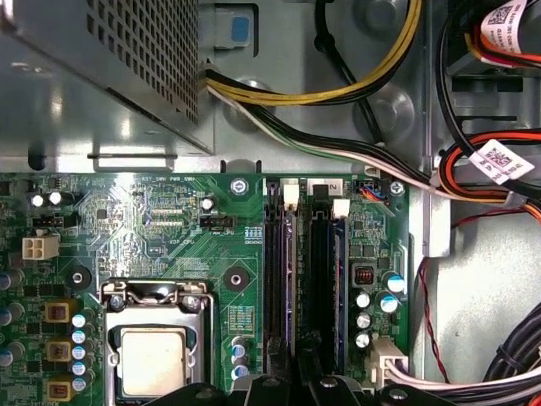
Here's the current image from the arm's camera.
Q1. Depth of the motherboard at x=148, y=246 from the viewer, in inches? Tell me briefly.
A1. The motherboard at x=148, y=246 is at a depth of 7.3 in.

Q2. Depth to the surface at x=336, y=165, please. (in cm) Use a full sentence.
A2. The camera sees the surface at x=336, y=165 at a depth of 18.9 cm.

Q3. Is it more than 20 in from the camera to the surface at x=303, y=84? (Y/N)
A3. N

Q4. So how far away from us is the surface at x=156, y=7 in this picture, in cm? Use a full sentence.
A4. The camera sees the surface at x=156, y=7 at a depth of 10.0 cm.

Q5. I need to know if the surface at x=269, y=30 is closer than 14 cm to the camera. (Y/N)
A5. N

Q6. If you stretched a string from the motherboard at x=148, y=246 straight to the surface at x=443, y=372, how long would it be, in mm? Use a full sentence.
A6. The direct distance between the motherboard at x=148, y=246 and the surface at x=443, y=372 works out to 156 mm.

